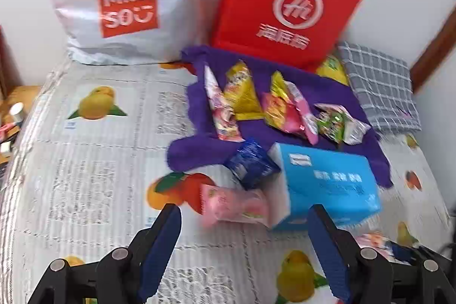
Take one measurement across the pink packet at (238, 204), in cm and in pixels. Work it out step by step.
Real span ≈ 7.1 cm
Opposite edges: (201, 205), (267, 204)
Span in pixels = √((267 - 201)² + (205 - 204)²) = 66 px
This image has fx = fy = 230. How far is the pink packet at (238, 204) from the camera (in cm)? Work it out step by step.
Distance = focal length × real span / span in pixels = 230 × 7.1 / 66 = 24.7 cm
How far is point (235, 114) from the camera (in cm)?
33.4
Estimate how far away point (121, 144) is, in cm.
25.5
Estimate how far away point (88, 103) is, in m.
0.267
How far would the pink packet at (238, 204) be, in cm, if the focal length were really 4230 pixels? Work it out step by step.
Distance = focal length × real span / span in pixels = 4230 × 7.1 / 66 = 455.0 cm
